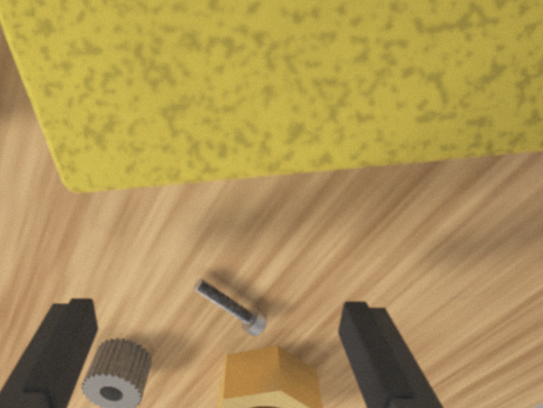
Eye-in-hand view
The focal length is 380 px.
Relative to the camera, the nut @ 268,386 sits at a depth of fourteen centimetres.
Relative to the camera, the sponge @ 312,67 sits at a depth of six centimetres.
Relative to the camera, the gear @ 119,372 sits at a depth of fourteen centimetres.
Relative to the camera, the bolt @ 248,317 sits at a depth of fourteen centimetres.
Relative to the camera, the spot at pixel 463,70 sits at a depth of seven centimetres.
